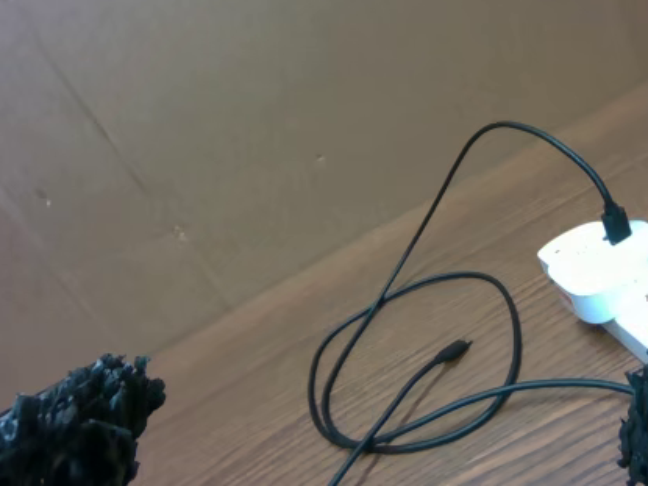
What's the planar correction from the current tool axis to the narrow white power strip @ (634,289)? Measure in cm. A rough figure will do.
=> Right by 14 cm / down by 10 cm.
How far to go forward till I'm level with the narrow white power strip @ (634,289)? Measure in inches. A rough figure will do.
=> 7 in.
